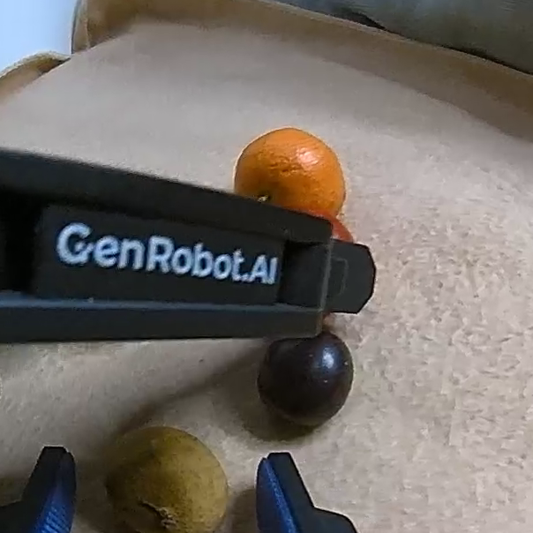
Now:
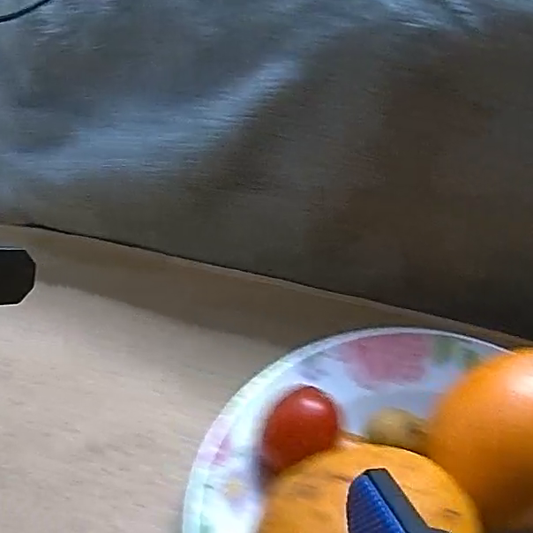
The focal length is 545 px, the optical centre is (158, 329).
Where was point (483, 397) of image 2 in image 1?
out of view
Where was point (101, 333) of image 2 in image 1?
out of view
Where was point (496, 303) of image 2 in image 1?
out of view
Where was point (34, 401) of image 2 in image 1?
out of view
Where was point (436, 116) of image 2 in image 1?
out of view
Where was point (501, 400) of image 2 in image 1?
out of view
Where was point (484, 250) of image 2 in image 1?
out of view
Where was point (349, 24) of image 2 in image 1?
out of view
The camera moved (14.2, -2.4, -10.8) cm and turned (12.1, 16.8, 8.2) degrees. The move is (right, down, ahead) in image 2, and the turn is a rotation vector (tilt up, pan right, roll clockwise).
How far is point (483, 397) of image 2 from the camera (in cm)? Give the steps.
Match in image 1: out of view, so can't triangulate
Depth ≈ 16.0 cm
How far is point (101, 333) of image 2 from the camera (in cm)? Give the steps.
Match in image 1: out of view, so can't triangulate
Depth ≈ 29.5 cm
